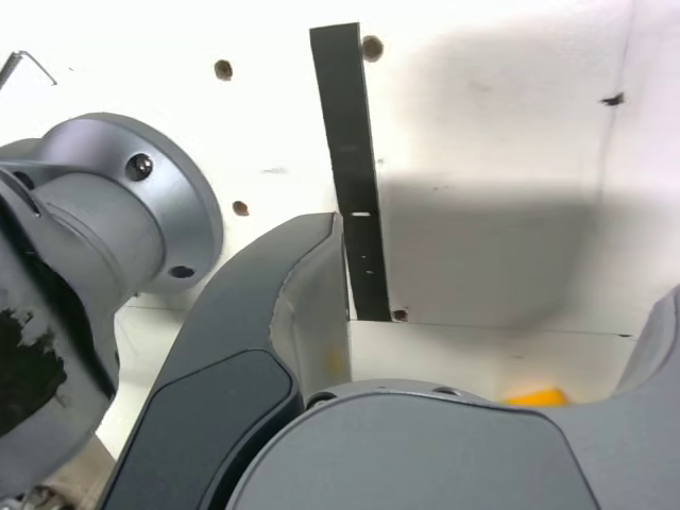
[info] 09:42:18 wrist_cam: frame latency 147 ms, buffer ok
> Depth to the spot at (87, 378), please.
Maybe 16.7cm.
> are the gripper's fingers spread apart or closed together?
they're spread apart.
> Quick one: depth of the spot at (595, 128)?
15.7cm or so.
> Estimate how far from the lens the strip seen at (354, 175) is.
It's about 19.0cm away.
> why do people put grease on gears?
it cuts down friction and wear so the gears run smoothly and last longer.
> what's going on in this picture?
a grey robot gripper is over a worn white surface with holes in it, with a long dark strip lying on it and part of a robot's round metal base off to the left.
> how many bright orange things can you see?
there's just one.
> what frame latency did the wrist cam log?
147 ms
